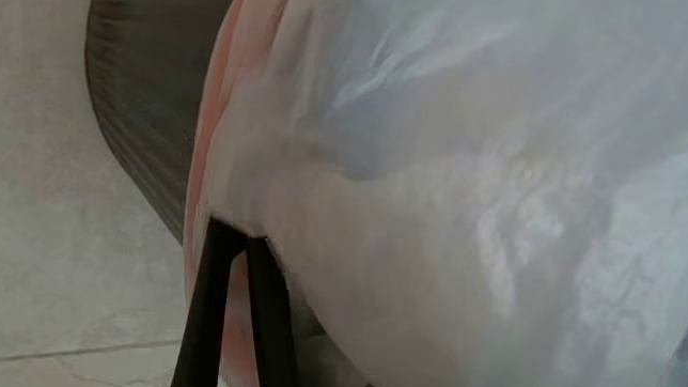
- please estimate depth for pixel (38, 383)
Give it in cm. Roughly is fine. Just the number.
= 35
- How far away does pixel (4, 252) sit from the point where this was shot? Give it in cm. Roughly is fine. Just the number.
= 33
- Let me know the depth of pixel (133, 300). Give it in cm. Roughly is fine. Just the number.
= 37
- Distance of pixel (21, 67) from the lens? Give it in cm. Roughly is fine. Just the number.
= 31
